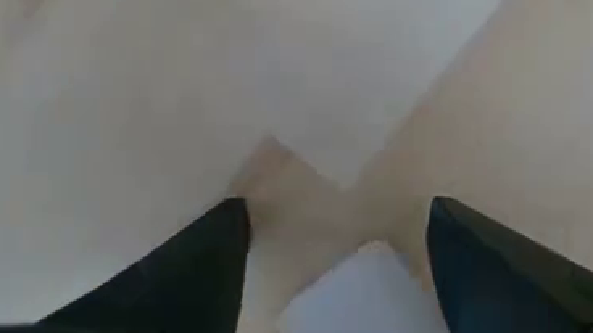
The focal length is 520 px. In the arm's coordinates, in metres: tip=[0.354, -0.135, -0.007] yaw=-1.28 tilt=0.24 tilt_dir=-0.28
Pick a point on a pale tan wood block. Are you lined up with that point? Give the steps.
Pale tan wood block: at (353, 309)
Going straight down, the gripper lands at: (333, 216)
Gap right in the picture ≈ 0.004 m
Gap up in the picture ≈ -0.019 m
Picture right, in the arm's axes = (cos(yaw), sin(yaw)) = (cos(-1.28), sin(-1.28)) = (0.287, -0.958)
Picture up, in the arm's axes = (-sin(yaw), cos(yaw)) = (0.958, 0.287)
Move = gap right × picture right + gap up × picture up = 0.004 × (0.287, -0.958) + (-0.019) × (0.958, 0.287) = (-0.017, -0.009) m
Goal = tip + move = (0.354, -0.135) + (-0.017, -0.009) = (0.337, -0.144) m
Length of the move = √((-0.017)² + (-0.009)²) = 0.019 m
Lined up (within 0.02 m)? 0.019 < 0.02, so yes
